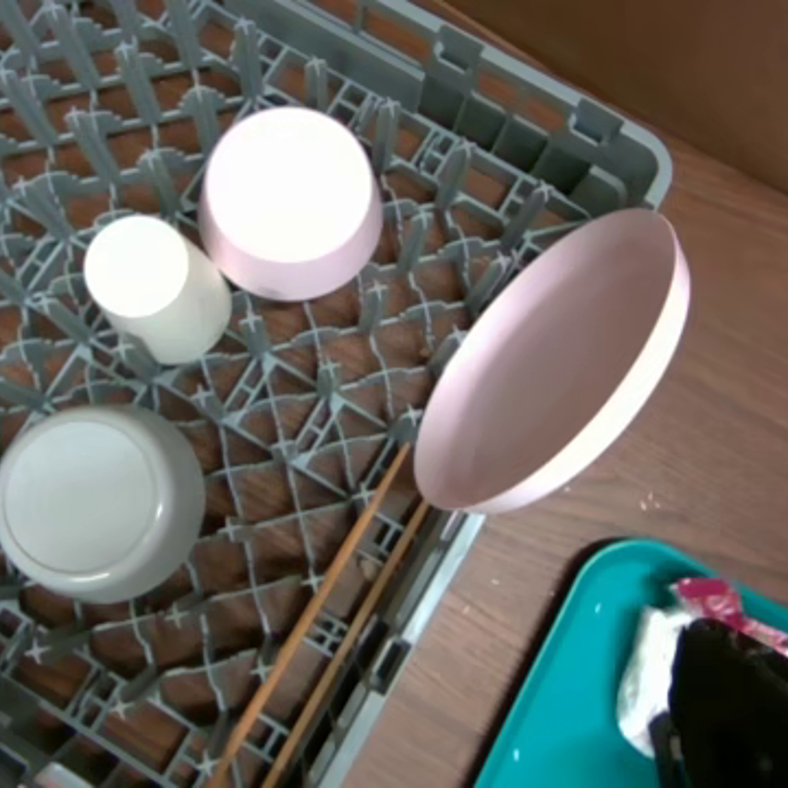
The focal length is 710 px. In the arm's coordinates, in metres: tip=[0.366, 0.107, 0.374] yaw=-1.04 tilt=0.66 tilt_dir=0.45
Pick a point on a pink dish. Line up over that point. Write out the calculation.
Pink dish: pixel (557, 368)
Spot straight below the gripper: (300, 562)
Offset right in the image ≈ 0.137 m
Offset up in the image ≈ 0.106 m
Image right, in the arm's axes = (cos(yaw), sin(yaw)) = (cos(-1.04), sin(-1.04)) = (0.506, -0.862)
Image up, in the arm's axes = (-sin(yaw), cos(yaw)) = (0.862, 0.506)
Move = offset right · image right + offset up · image up = 0.137 · (0.506, -0.862) + 0.106 · (0.862, 0.506) = (0.161, -0.064) m
Goal = tip + move = (0.366, 0.107) + (0.161, -0.064) = (0.527, 0.043) m
Length of the move = √(0.161² + (-0.064)²) = 0.173 m
Already lined up (within 0.02 m)? 0.173 ≥ 0.02, so no
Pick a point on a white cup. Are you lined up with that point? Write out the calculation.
White cup: pixel (99, 478)
Spot straight below the gripper: (300, 562)
Offset right in the image ≈ -0.108 m
Offset up in the image ≈ 0.046 m
Image right, in the arm's axes = (cos(yaw), sin(yaw)) = (cos(-1.04), sin(-1.04)) = (0.506, -0.862)
Image up, in the arm's axes = (-sin(yaw), cos(yaw)) = (0.862, 0.506)
Move = offset right · image right + offset up · image up = -0.108 · (0.506, -0.862) + 0.046 · (0.862, 0.506) = (-0.015, 0.116) m
Goal = tip + move = (0.366, 0.107) + (-0.015, 0.116) = (0.351, 0.223) m
Length of the move = √((-0.015)² + 0.116²) = 0.117 m
Lined up (within 0.02 m)? 0.117 ≥ 0.02, so no
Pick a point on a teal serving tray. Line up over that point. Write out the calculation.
Teal serving tray: pixel (561, 745)
Spot straight below the gripper: (300, 562)
Offset right in the image ≈ 0.168 m
Offset up in the image ≈ -0.113 m
Image right, in the arm's axes = (cos(yaw), sin(yaw)) = (cos(-1.04), sin(-1.04)) = (0.506, -0.862)
Image up, in the arm's axes = (-sin(yaw), cos(yaw)) = (0.862, 0.506)
Move = offset right · image right + offset up · image up = 0.168 · (0.506, -0.862) + (-0.113) · (0.862, 0.506) = (-0.012, -0.202) m
Goal = tip + move = (0.366, 0.107) + (-0.012, -0.202) = (0.354, -0.095) m
Length of the move = √((-0.012)² + (-0.202)²) = 0.202 m
Already lined up (within 0.02 m)? 0.202 ≥ 0.02, so no
